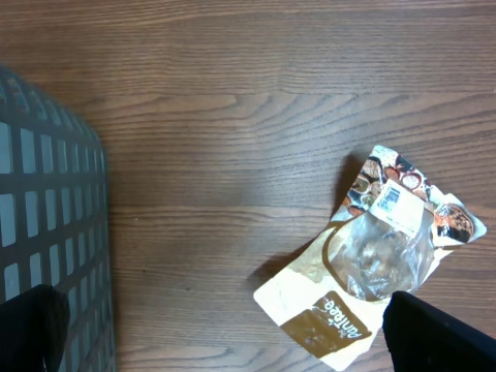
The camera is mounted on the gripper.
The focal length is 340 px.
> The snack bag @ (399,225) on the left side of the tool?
no
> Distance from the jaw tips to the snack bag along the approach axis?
0.205 meters
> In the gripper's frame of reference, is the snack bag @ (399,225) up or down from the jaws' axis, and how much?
down: 0.104 meters
